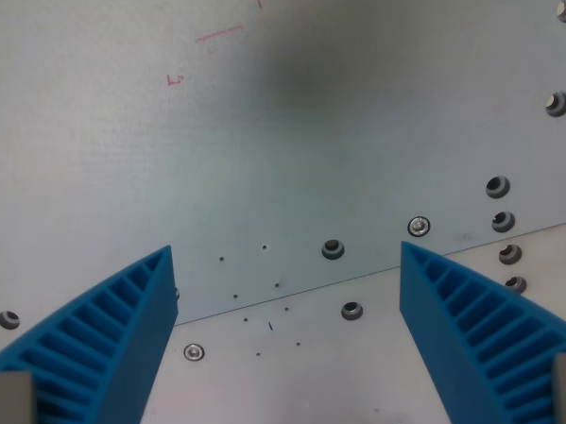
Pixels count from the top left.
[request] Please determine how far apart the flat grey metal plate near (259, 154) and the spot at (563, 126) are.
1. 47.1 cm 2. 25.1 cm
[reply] 2
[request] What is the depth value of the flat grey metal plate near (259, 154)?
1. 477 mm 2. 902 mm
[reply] 1
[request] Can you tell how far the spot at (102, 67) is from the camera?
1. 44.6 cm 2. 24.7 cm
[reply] 1
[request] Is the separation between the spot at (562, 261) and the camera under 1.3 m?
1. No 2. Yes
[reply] 2
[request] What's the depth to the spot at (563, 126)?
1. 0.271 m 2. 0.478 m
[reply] 2
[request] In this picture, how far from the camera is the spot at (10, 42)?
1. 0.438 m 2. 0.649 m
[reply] 1
